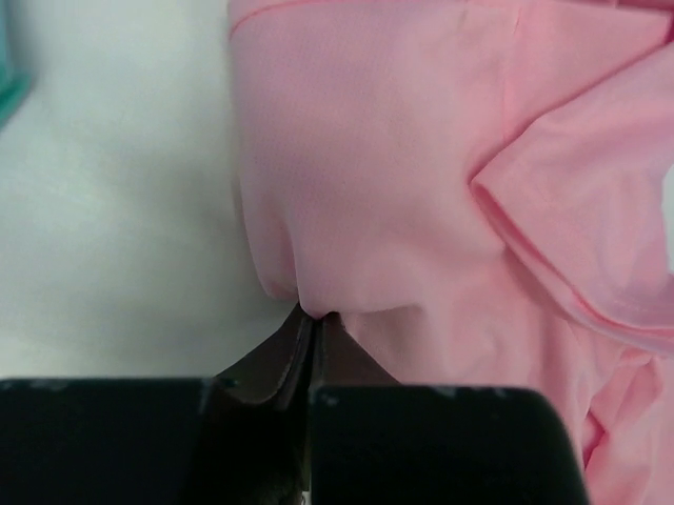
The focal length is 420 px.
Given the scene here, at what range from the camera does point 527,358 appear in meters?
0.192

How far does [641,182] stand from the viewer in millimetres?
197

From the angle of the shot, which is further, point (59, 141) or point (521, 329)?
point (521, 329)

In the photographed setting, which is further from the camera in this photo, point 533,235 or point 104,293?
point 533,235

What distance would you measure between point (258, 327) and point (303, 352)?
0.066 meters

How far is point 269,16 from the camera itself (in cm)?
13.7

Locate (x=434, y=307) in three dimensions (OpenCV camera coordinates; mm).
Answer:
(39, 20, 164)

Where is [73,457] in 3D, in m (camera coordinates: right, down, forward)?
(-0.019, 0.015, 0.030)

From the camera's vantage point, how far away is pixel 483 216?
174 millimetres

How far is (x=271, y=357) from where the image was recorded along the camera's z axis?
0.294 feet

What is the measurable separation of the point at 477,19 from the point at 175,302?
0.512 feet

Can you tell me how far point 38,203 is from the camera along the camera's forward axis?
125 millimetres

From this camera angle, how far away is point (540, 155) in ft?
0.580

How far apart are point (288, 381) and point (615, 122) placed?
194mm

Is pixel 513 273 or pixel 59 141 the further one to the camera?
pixel 513 273

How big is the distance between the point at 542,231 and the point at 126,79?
0.559 feet

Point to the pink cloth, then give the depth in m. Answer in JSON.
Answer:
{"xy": [421, 179], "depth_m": 0.156}

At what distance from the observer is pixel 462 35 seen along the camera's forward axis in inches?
6.25
